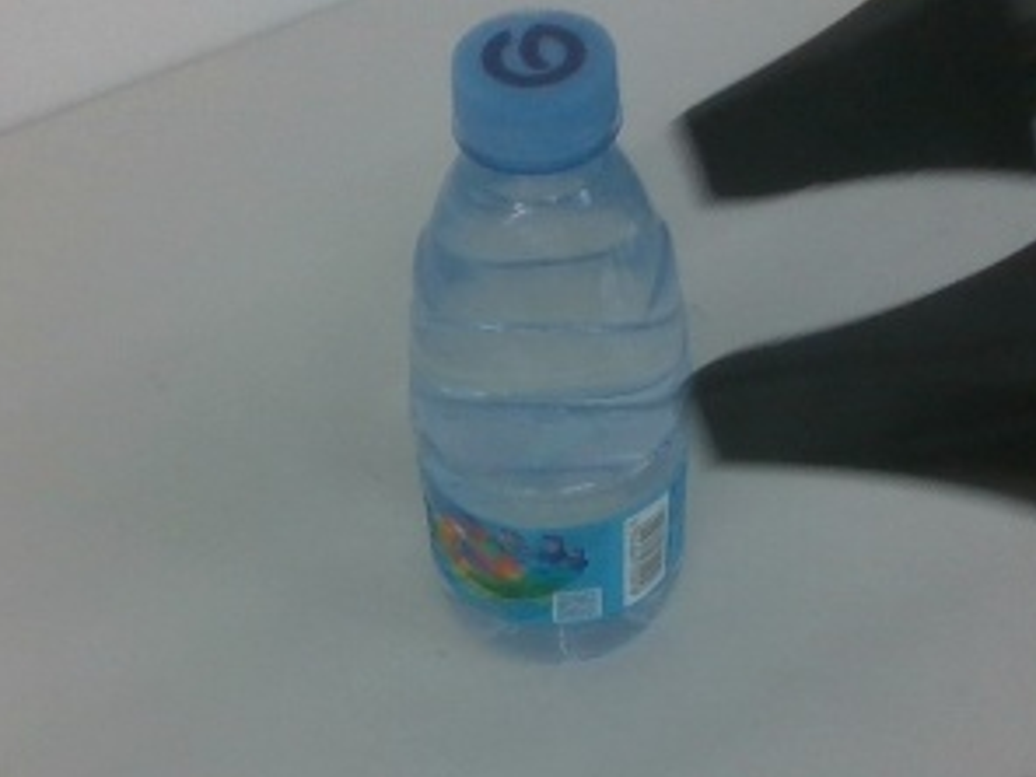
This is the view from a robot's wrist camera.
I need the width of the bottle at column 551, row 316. approximately 5.7 cm
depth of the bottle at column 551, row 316 approximately 31.1 cm
